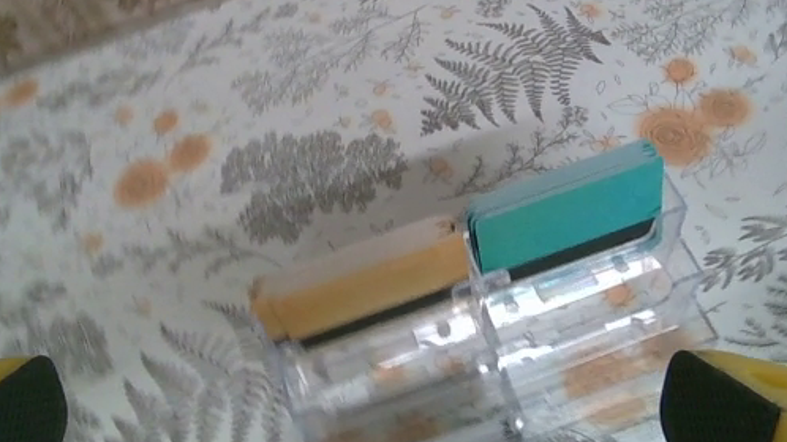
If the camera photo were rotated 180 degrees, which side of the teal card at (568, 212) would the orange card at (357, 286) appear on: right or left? right
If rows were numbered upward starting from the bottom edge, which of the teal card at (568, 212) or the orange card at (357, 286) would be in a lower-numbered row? the orange card
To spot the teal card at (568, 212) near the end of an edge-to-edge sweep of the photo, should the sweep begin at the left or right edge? left
